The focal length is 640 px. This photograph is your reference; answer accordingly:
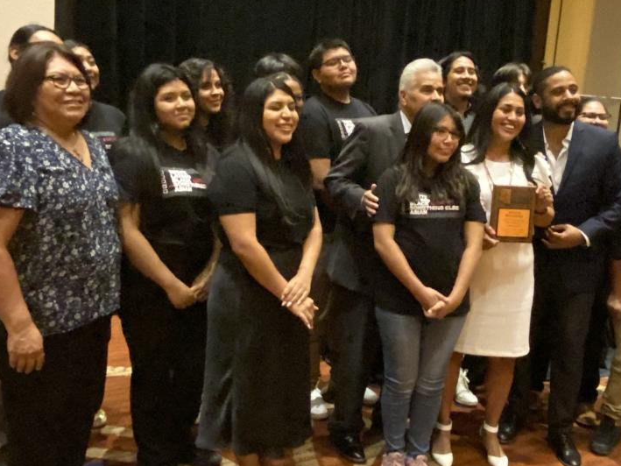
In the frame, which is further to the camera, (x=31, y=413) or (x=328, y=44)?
(x=328, y=44)

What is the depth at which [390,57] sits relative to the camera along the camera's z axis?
5830 millimetres

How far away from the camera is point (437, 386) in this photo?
231 centimetres

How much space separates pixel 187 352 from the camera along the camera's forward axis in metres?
2.25

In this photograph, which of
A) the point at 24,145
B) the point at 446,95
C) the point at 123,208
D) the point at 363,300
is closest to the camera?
the point at 24,145

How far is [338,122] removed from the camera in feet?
9.24

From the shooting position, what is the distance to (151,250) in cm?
201

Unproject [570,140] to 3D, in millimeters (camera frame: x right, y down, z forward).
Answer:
(1034, -367, 2488)

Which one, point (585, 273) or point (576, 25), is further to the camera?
point (576, 25)

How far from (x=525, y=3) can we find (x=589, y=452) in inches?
205

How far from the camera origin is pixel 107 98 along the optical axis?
14.5 feet

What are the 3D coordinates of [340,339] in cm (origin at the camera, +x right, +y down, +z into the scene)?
(12, 42, 249)

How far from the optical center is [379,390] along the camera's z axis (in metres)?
3.20

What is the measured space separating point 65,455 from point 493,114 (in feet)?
6.07

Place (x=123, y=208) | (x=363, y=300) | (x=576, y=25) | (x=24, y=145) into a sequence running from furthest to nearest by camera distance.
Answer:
1. (x=576, y=25)
2. (x=363, y=300)
3. (x=123, y=208)
4. (x=24, y=145)

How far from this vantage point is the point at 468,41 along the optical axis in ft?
20.7

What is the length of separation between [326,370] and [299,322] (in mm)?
1465

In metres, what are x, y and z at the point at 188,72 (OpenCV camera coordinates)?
(-0.50, -0.66, 2.63)

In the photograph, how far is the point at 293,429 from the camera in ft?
6.86

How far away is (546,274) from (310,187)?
110 cm

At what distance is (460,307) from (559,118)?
2.87 feet

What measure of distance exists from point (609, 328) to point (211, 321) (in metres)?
2.38

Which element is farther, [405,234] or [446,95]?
[446,95]
